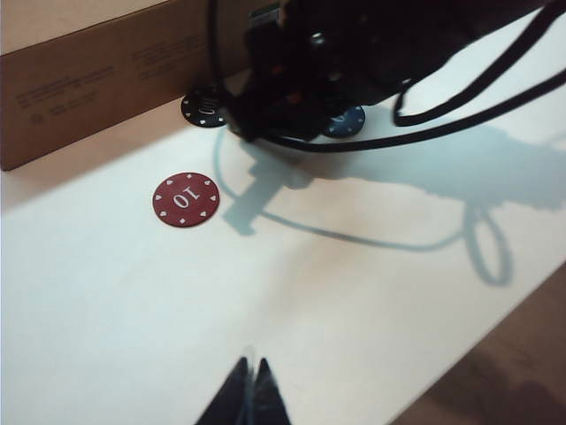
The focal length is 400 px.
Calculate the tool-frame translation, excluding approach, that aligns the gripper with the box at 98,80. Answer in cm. 10.7 cm to the left, then 3.2 cm up.
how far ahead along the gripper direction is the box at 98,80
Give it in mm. ~184 mm.
